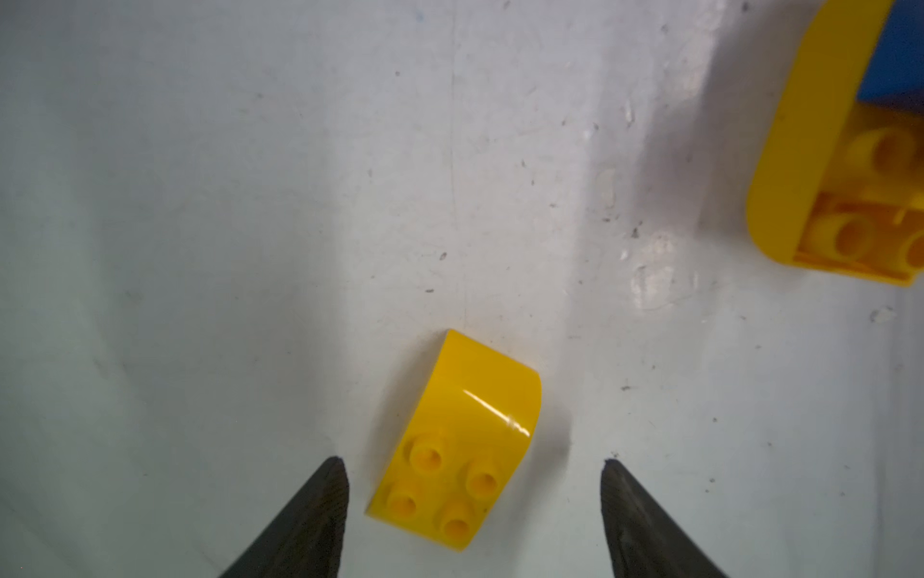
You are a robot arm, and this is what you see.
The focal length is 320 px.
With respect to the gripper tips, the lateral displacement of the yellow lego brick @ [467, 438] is 0.3 cm to the left.
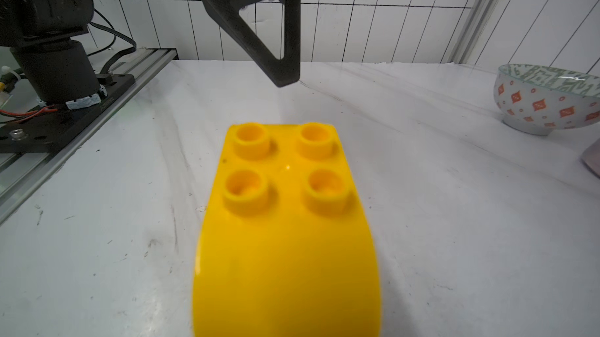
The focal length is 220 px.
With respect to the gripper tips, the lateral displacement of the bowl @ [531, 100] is 28.3 cm to the right.
